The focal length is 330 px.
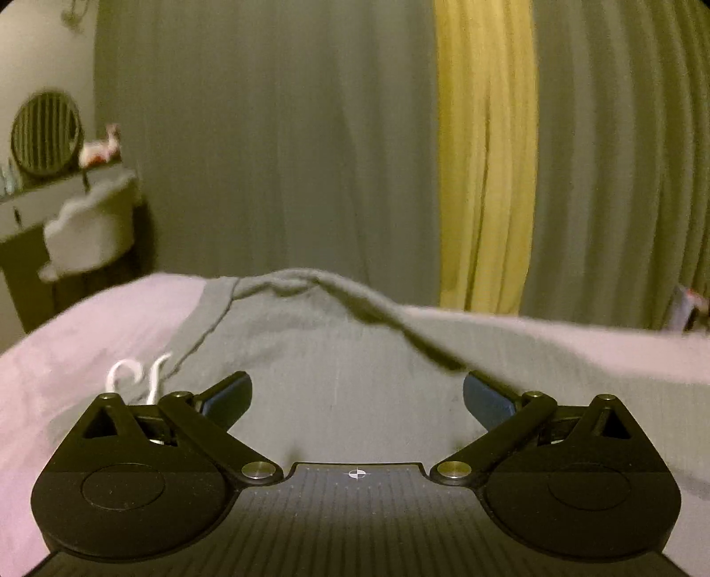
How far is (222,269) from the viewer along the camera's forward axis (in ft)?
4.281

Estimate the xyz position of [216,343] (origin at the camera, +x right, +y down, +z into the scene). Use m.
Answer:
(-0.143, 0.053, 0.316)

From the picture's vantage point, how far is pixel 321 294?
392 mm

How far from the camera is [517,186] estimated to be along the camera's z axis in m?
0.922

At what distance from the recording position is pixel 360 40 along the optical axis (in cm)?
80.7

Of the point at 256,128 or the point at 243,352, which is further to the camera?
the point at 256,128

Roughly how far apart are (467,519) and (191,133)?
141.4 cm

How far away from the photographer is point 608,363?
0.281 meters

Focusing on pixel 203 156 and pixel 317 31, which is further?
pixel 203 156

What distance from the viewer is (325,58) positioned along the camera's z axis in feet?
2.805

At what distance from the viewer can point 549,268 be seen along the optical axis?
1006 millimetres

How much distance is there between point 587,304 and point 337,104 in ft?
3.619

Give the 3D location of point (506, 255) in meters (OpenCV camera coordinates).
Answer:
(0.491, -0.120, 1.023)

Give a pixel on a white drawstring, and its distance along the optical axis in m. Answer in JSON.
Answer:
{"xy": [155, 380], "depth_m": 0.257}

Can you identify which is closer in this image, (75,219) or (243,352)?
(243,352)

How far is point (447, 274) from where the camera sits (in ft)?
3.584

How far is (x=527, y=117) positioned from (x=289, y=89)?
0.758 meters

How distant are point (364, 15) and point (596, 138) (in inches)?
32.67
